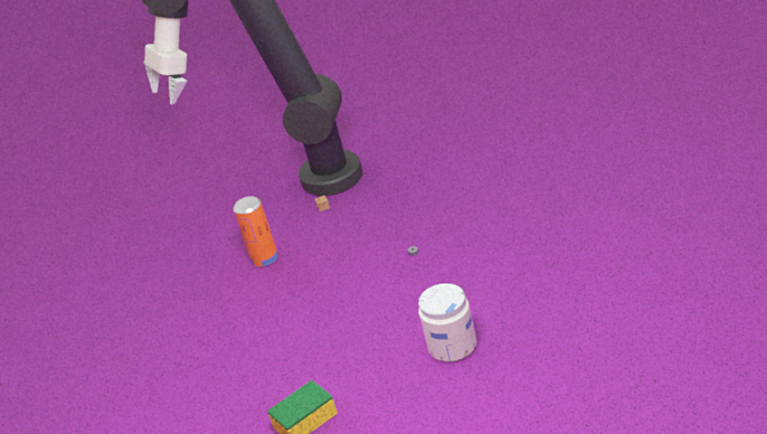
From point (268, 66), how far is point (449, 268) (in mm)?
544

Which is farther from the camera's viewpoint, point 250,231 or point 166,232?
point 166,232

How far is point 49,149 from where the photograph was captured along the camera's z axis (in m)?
2.656

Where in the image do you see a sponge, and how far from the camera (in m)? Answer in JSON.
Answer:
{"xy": [303, 410], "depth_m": 1.653}

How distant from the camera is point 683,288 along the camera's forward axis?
1.758m

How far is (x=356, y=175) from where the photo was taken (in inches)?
87.42

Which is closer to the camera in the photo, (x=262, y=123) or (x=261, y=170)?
(x=261, y=170)

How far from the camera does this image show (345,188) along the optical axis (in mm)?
2208

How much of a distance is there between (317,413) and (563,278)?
0.493 metres

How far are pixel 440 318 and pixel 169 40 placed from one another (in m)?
0.859

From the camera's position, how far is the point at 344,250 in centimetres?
204.4

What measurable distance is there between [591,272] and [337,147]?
2.037 ft

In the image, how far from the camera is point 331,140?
2177 mm

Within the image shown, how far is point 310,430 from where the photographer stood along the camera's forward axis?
166.3cm

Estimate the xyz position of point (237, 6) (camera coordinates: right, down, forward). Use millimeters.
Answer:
(-275, -396, 2020)

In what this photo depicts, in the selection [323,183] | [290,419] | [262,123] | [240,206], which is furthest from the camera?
[262,123]

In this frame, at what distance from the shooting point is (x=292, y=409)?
1661 mm

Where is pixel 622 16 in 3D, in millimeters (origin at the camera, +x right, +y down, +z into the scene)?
(579, -485, 2596)
